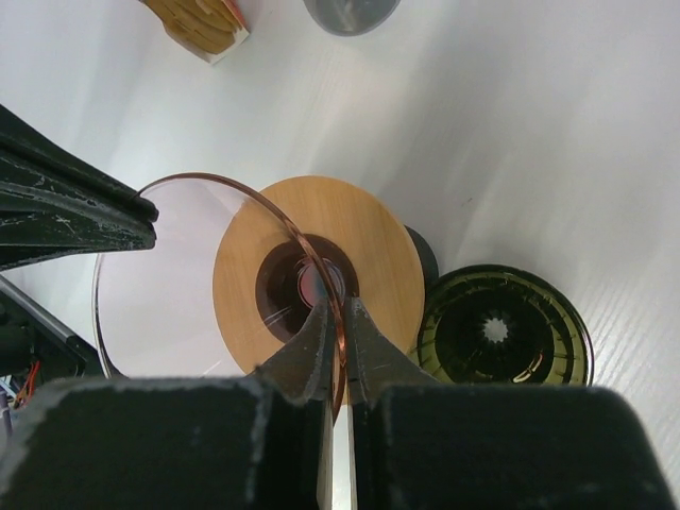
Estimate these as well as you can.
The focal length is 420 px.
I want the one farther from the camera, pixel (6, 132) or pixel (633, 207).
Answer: pixel (633, 207)
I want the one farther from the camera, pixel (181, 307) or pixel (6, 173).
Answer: pixel (181, 307)
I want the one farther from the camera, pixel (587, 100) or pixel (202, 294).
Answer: pixel (587, 100)
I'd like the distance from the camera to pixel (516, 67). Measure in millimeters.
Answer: 305
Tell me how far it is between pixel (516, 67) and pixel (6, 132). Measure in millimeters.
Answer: 310
